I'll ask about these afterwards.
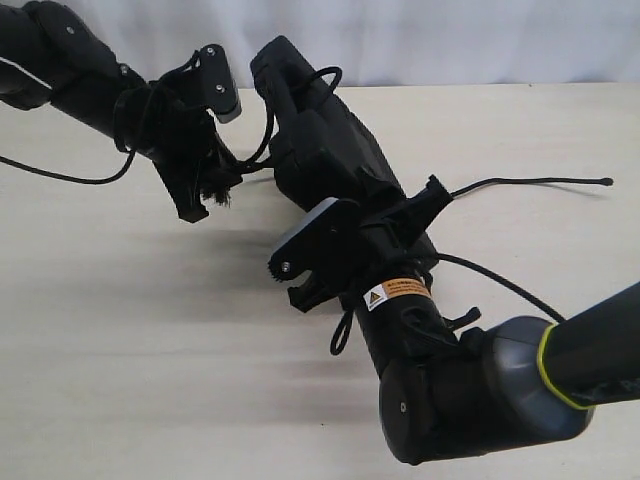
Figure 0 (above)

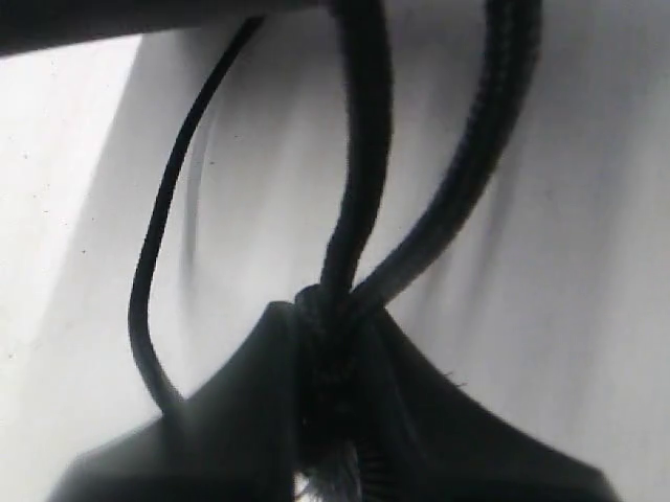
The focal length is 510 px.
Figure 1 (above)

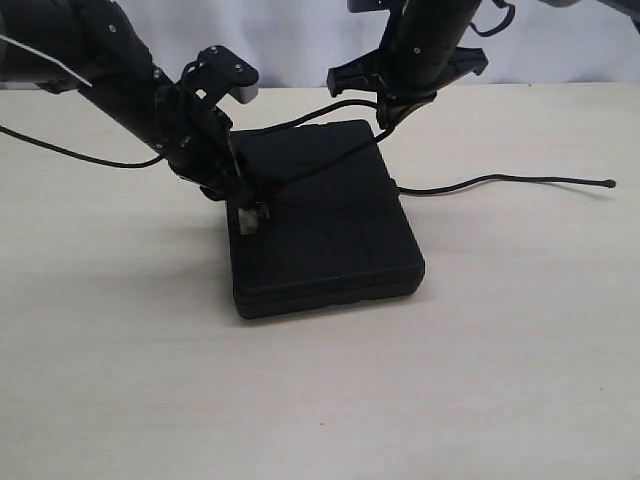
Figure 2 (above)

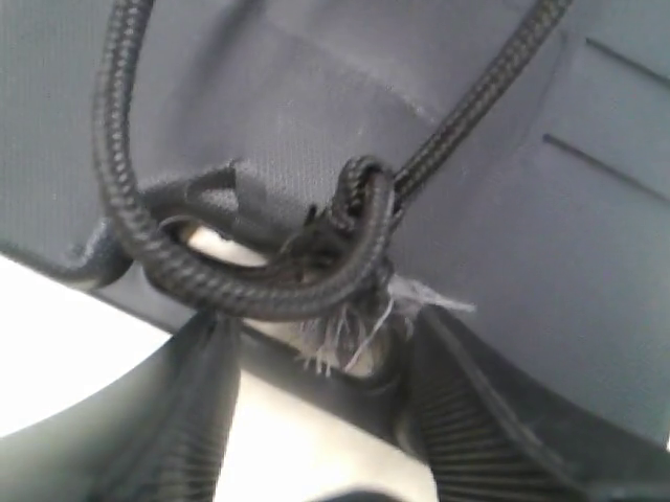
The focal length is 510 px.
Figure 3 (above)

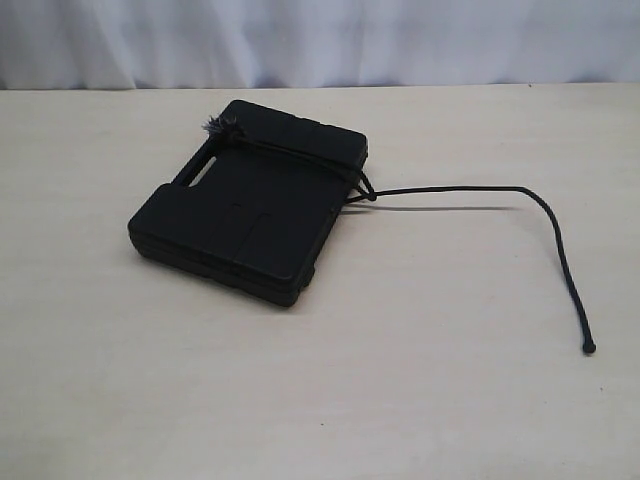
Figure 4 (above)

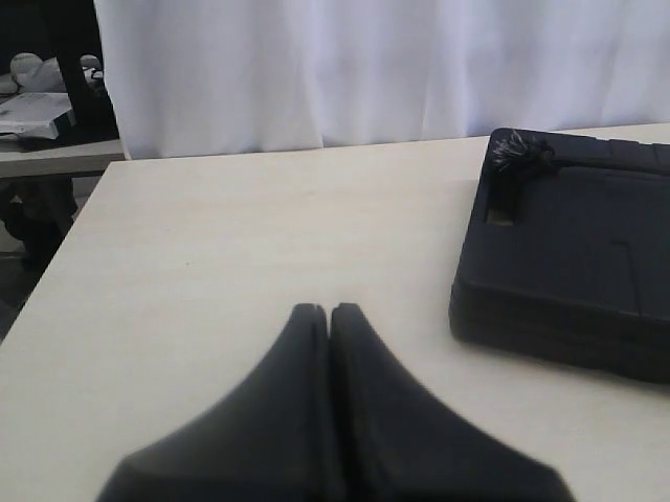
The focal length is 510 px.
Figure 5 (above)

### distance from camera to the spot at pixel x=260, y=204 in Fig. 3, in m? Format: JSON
{"answer_m": 0.165}

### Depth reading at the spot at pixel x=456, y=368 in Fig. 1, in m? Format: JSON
{"answer_m": 0.211}

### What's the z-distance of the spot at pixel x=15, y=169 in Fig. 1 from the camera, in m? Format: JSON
{"answer_m": 0.286}

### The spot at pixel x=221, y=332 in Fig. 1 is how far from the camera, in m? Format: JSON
{"answer_m": 0.238}

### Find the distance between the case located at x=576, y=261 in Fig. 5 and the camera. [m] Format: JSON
{"answer_m": 0.356}

